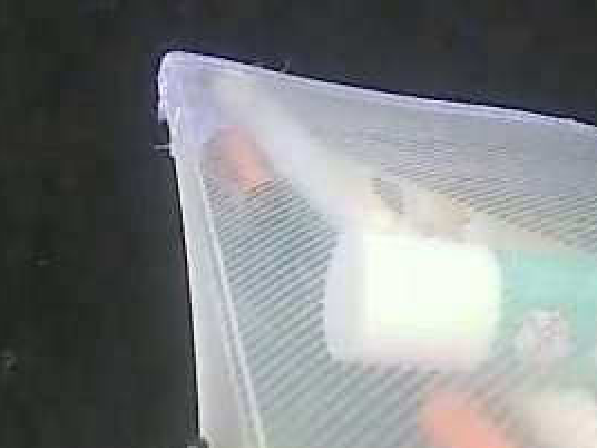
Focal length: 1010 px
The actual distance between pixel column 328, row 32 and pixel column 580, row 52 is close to 69 mm.
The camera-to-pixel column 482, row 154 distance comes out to 259 mm.
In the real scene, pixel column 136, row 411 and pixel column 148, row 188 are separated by 59 mm, point to point.
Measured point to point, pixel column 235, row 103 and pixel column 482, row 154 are 64 mm apart.
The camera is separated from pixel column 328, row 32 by 267 mm.
